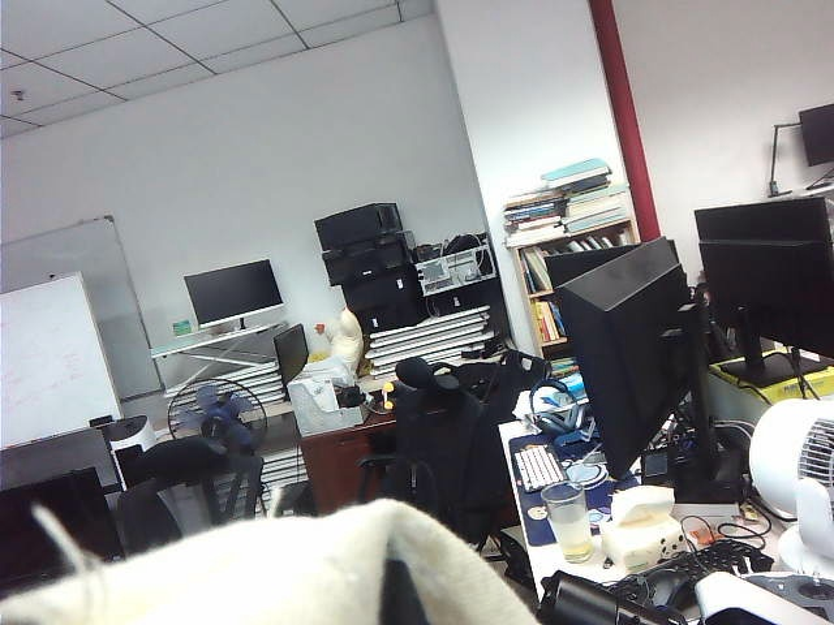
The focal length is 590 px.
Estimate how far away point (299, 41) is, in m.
3.52
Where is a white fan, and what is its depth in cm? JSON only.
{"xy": [791, 448], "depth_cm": 94.2}
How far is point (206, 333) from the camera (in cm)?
387.8
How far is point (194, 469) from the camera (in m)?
1.89
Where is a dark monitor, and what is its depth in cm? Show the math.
Pixel: (230, 293)
Opposite edges: (193, 305), (277, 287)
Span in pixels = sqrt((277 - 193)**2 + (305 - 287)**2) = 86 px
Physical span ~ 52.9 cm
Distance = focal length * physical span / span in pixels = 590 * 52.9 / 86 = 362.9 cm
